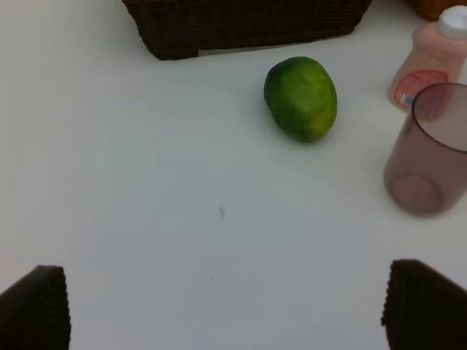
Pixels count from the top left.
Query: How far left/right must the TCP travel to sit in line with the cup (centimetres)? Positive means right.
Result: +15.7
Query: Forward gap along the approach axis between gripper tips and the cup (centimetres)?
Result: 23.4
Query: the 3d offset from hand to the dark basket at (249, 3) in hand frame
In centimetres, please. Use signs: + is right and up and forward.
Result: (+3.5, +2.7, +40.0)
Query: Based on this wrist cam shot, is the green fruit left of where the TCP is now? Reply YES or NO.
Result: NO
Query: Give the along-axis distance from the fingertip plane to the green fruit. In centimetres, please.
Result: 32.3
